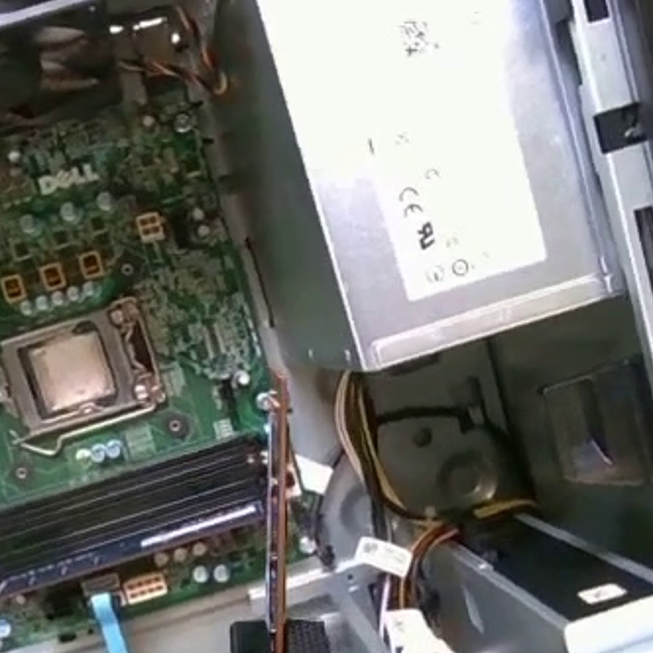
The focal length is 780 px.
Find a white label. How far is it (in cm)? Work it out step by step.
Pixel: (386, 557)
Edge pixels: (357, 547), (409, 564)
Size in the image = sqrt((409 - 357)^2 + (564 - 547)^2) = 55 px
True size: about 2.4 cm
Depth = focal length * true size / size in the image = 780 * 2.4 / 55 = 34.0 cm
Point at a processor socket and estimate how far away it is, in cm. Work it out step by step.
Pixel: (81, 376)
Edge pixels: (6, 405), (151, 355)
Size in the image = sqrt((151 - 6)^2 + (405 - 355)^2) = 153 px
True size: about 7.0 cm
Depth = focal length * true size / size in the image = 780 * 7.0 / 153 = 35.7 cm
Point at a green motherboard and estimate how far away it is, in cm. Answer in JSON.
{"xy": [28, 297], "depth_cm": 35.4}
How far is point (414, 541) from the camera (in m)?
0.37
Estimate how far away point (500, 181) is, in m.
0.22
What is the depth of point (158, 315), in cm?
35.9
